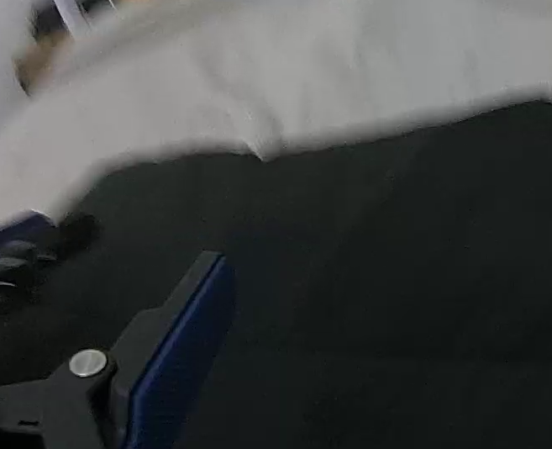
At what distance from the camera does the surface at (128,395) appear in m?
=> 0.082 m
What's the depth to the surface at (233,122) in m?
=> 0.676 m
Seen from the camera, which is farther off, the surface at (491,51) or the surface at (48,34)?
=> the surface at (48,34)
